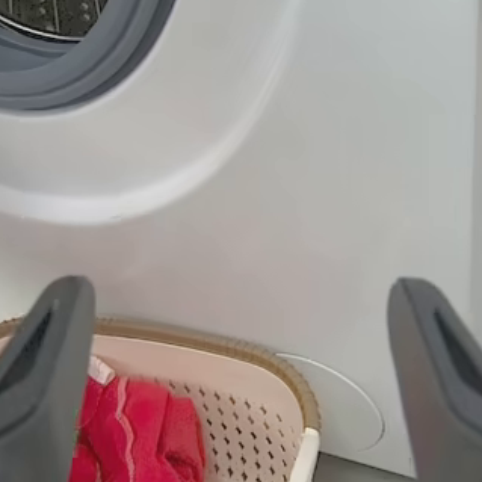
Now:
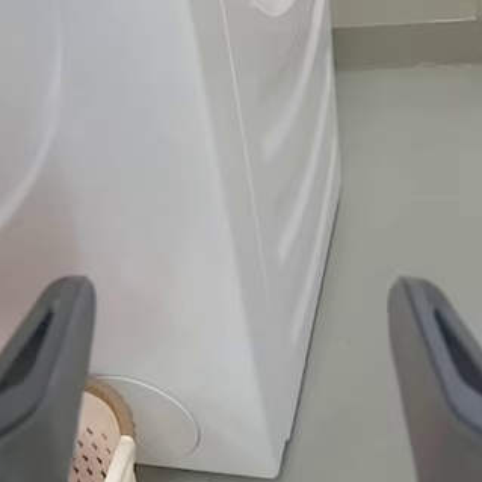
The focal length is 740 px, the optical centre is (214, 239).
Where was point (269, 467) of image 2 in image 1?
hidden
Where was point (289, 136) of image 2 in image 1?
out of view
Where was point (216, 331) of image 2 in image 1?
hidden
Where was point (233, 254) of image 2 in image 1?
[468, 240]
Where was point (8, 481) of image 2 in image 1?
on the gripper
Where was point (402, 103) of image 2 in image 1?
out of view
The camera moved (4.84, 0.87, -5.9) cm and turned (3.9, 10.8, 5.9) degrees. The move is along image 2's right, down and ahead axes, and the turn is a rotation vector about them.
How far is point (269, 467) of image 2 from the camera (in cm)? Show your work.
Same point in image 1: hidden, so can't triangulate
Depth ~ 60.8 cm
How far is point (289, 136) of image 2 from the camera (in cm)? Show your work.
Same point in image 1: out of view, so can't triangulate
Depth ~ 62.2 cm
